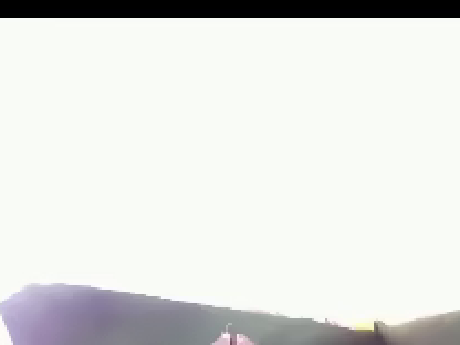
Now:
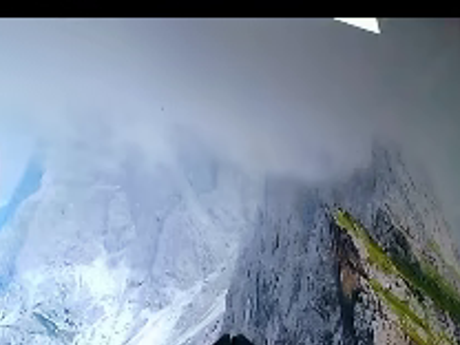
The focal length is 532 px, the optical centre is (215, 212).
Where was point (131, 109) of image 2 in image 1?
out of view
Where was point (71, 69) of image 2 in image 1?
out of view
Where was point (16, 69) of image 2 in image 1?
out of view
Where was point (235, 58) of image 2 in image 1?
out of view
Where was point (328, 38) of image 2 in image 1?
out of view
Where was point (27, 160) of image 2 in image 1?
out of view
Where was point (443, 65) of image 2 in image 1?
out of view
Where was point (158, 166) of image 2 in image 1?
out of view
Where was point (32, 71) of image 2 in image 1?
out of view
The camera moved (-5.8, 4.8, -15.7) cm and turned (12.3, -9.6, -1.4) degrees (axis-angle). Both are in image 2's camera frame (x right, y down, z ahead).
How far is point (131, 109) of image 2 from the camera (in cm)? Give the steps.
Match in image 1: out of view, so can't triangulate
Depth ≈ 47.7 cm
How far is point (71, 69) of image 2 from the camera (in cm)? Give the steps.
Match in image 1: out of view, so can't triangulate
Depth ≈ 45.7 cm
